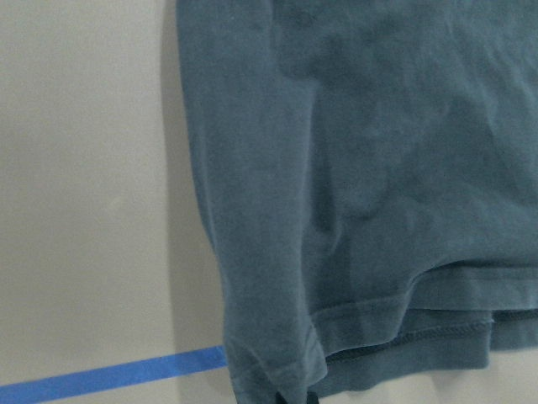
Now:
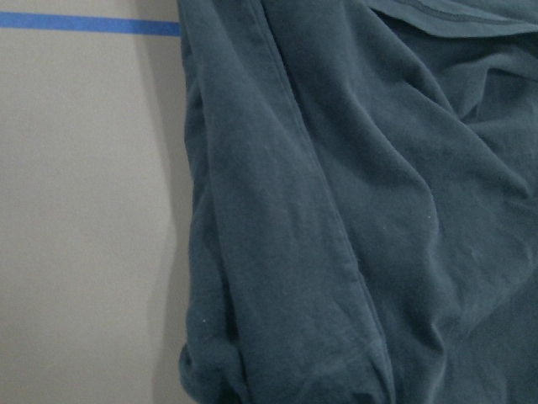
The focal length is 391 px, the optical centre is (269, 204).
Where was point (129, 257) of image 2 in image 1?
out of view
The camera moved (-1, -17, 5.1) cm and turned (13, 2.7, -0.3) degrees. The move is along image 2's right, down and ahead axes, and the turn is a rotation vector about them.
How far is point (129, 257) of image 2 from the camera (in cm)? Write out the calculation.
Same point in image 1: out of view, so can't triangulate
Depth ≈ 18.3 cm
